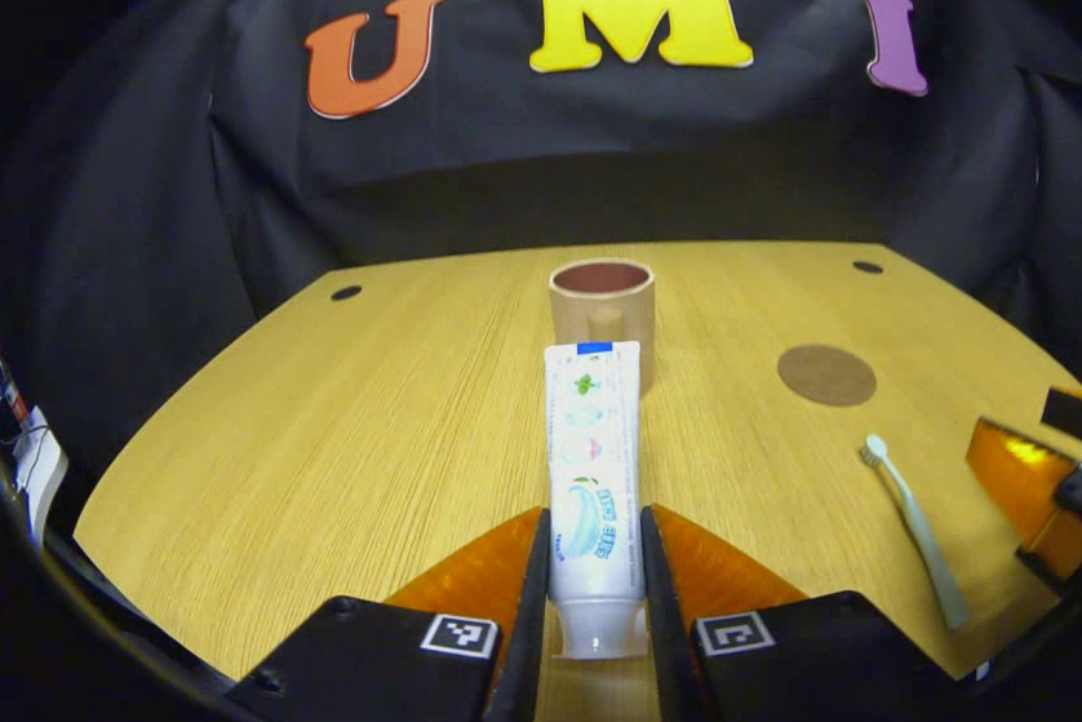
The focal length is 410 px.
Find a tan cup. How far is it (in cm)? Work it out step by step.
Location: (603, 305)
Opposite edges: (553, 317), (655, 317)
Span in the image = 655 - 553 = 102 px
True span ~ 6.8 cm
Distance from the camera = focal length * true span / span in the image = 410 * 6.8 / 102 = 27.3 cm
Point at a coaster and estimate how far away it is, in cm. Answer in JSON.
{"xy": [828, 373], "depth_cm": 31.5}
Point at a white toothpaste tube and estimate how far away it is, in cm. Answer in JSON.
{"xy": [592, 461], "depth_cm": 13.0}
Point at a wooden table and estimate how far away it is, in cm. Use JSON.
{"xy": [345, 443], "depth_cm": 26.2}
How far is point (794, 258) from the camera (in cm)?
56.1
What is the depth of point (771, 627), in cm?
6.1
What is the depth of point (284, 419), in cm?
28.2
